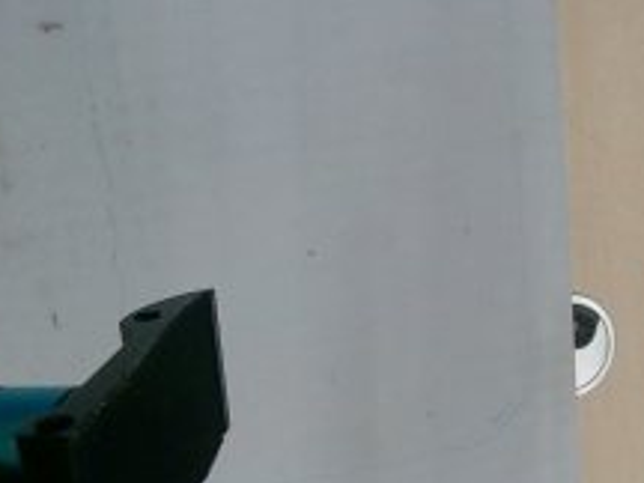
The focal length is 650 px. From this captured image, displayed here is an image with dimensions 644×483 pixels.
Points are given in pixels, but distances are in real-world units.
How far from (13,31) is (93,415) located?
9.20 inches

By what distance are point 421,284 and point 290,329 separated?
0.204 feet

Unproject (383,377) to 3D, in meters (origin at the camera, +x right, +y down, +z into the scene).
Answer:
(0.028, 0.062, 0.292)

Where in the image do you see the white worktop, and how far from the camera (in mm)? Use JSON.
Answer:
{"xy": [231, 150], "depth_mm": 278}

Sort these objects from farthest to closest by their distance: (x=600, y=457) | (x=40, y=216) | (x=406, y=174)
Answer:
(x=600, y=457), (x=406, y=174), (x=40, y=216)

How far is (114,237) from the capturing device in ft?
0.90

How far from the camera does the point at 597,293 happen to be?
1.061 feet

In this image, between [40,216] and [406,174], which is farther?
[406,174]

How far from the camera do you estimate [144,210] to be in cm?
27.4

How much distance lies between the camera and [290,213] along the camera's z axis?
0.28 meters

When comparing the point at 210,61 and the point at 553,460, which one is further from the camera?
the point at 553,460

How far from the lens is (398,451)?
0.967 ft

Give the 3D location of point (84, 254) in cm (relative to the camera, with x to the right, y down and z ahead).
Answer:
(-9.2, 0.6, 27.2)

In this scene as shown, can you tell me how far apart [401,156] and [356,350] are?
0.291ft

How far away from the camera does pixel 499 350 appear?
299 mm

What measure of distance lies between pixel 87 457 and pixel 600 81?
1.038 feet

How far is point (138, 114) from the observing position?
10.72 inches

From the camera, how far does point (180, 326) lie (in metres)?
0.09
